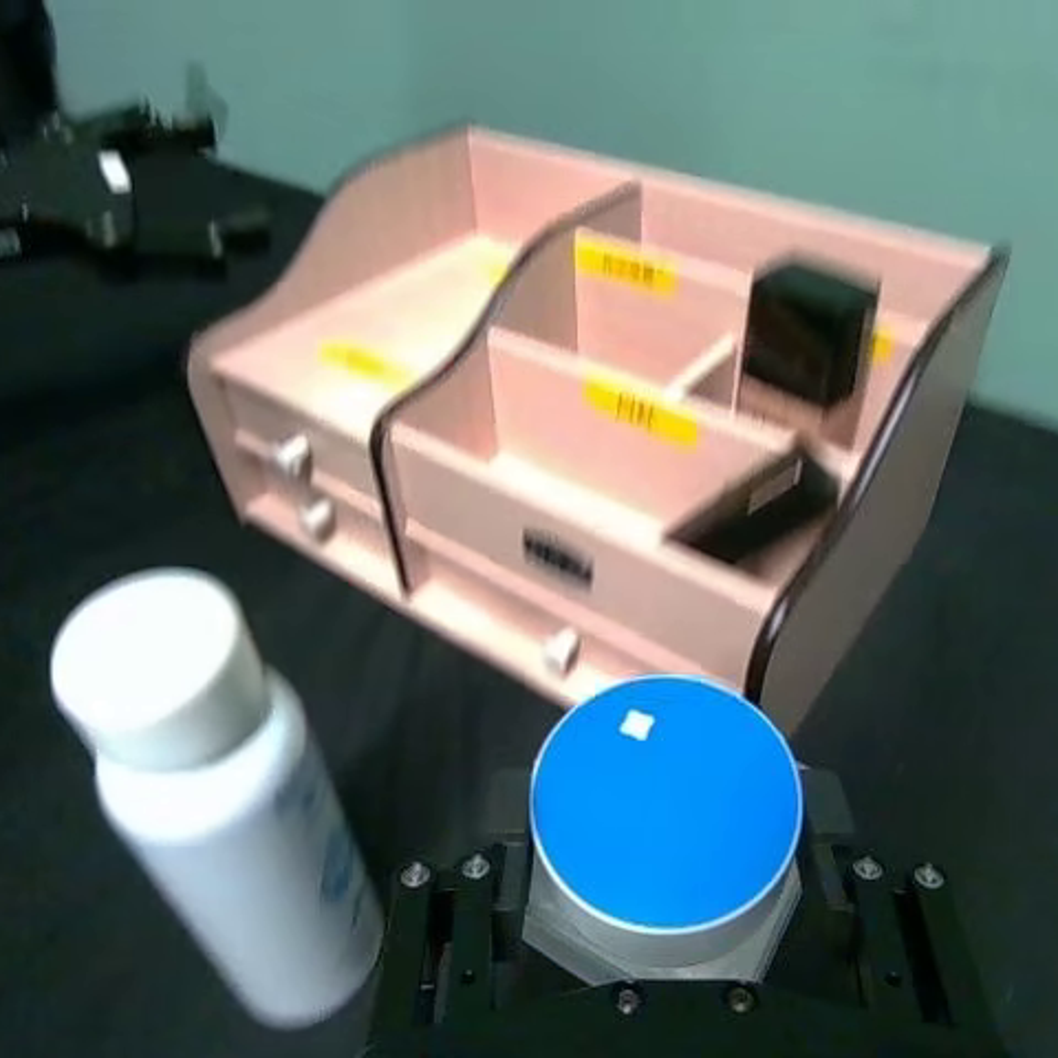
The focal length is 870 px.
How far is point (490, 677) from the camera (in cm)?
34.9
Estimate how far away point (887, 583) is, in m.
0.380
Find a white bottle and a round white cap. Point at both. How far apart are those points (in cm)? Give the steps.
White bottle: at (217, 792), depth ≈ 18.3 cm
Round white cap: at (157, 666), depth ≈ 17.0 cm
Gap in the image plane ≈ 2.9 cm
Depth gap = 18.3 − 17.0 = 1.3 cm
Distance = √(gap in the image plane² + depth gap²) = √(2.9² + 1.3²) = 3.2 cm
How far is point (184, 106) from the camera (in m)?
0.804
